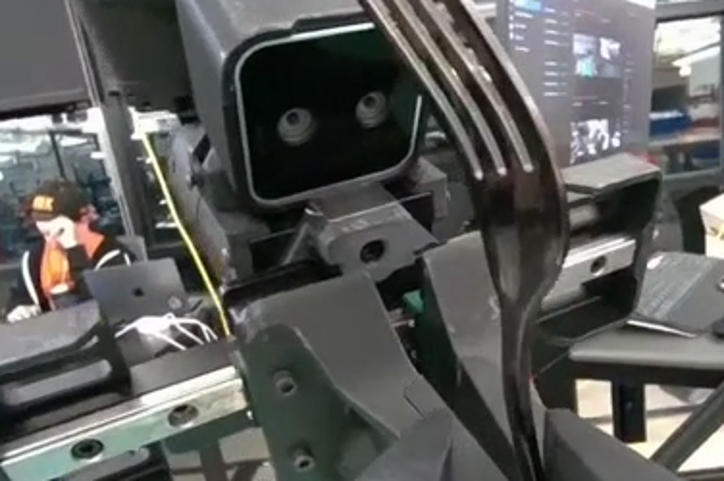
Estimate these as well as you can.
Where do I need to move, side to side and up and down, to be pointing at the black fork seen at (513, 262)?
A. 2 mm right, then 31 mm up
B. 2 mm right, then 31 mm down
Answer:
A
